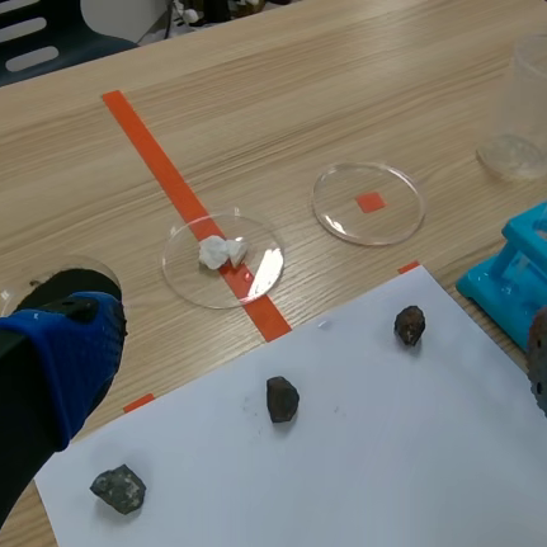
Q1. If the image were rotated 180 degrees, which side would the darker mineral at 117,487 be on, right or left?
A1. Right

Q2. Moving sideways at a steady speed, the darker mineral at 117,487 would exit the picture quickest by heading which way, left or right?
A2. Left

